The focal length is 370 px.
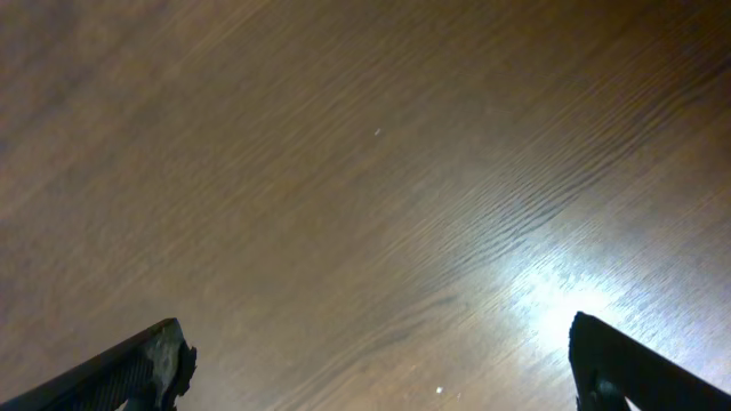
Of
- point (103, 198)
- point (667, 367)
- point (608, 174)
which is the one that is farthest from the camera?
point (608, 174)

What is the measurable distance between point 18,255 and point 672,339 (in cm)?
55.4

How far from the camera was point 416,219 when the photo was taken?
30.1cm

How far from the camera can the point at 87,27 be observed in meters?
0.263

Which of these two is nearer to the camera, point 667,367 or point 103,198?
point 667,367

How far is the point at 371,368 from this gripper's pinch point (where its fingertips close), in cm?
24.2

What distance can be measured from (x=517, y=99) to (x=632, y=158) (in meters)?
0.114

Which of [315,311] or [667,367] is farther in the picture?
[315,311]

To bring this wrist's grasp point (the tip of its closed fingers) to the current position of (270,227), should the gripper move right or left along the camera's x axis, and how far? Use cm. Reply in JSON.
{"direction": "left", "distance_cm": 7.2}

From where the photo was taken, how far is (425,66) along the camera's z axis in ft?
0.945

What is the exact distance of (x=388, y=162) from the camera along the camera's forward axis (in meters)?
0.294

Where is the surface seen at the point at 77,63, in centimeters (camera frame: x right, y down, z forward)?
(-20.6, -10.2, 26.5)

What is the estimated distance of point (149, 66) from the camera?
0.270m

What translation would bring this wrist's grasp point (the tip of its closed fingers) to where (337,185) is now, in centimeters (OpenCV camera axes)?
(-1.9, -5.0, 19.8)

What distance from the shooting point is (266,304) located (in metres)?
0.299

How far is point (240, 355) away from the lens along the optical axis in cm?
30.2

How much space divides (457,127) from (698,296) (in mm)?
275

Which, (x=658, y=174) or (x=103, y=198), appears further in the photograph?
(x=658, y=174)

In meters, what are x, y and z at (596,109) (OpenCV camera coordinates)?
(0.194, -0.079, 0.304)

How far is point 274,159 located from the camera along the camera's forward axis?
0.938ft

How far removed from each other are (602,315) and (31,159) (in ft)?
1.574

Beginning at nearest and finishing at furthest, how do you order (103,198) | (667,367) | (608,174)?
(667,367), (103,198), (608,174)

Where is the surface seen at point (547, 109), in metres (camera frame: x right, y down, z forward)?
(0.151, -0.078, 0.301)

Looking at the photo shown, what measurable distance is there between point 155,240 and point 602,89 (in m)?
0.378

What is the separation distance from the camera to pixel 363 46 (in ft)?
0.926

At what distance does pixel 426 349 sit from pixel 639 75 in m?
0.290

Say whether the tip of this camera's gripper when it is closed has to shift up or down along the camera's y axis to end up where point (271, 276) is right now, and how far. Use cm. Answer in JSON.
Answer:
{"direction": "down", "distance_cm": 2.3}
